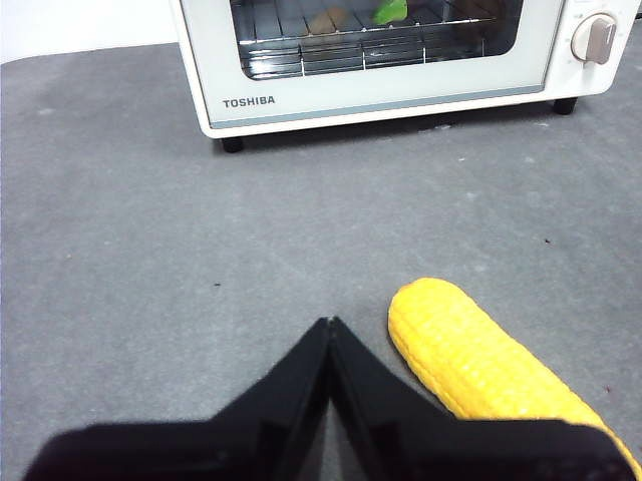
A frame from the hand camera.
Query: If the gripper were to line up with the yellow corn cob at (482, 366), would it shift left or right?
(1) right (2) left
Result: 1
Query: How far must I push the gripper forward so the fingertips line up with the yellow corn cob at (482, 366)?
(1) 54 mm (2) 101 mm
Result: 1
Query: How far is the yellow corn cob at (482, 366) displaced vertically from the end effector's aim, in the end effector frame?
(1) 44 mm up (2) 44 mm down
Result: 2
